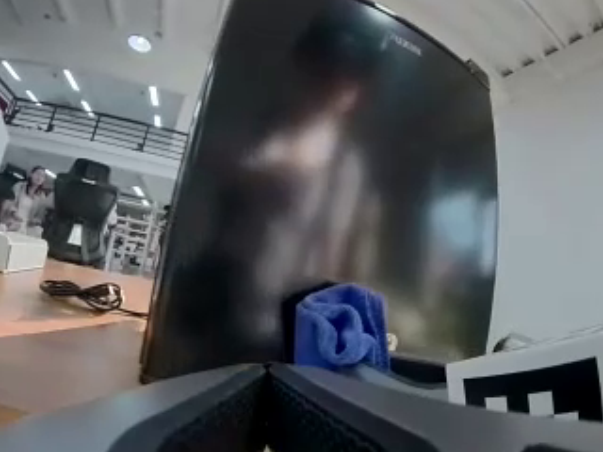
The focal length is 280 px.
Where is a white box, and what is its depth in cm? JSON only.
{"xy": [4, 249], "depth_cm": 51.8}
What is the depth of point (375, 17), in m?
0.292
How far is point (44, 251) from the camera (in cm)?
73.9
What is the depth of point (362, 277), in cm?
25.9
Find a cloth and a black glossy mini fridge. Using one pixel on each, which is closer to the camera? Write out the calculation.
Cloth: pixel (342, 322), depth ≈ 21.2 cm
Black glossy mini fridge: pixel (325, 183), depth ≈ 25.5 cm
Compare the depths: 21.2 < 25.5
Closer: cloth
